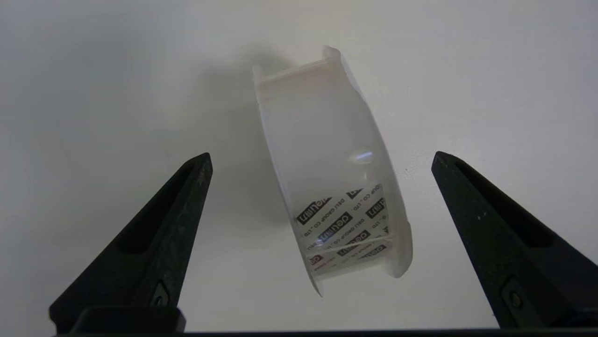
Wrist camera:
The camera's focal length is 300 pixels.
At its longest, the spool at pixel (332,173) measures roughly 3 inches.
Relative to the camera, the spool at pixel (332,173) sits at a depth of 4 inches.
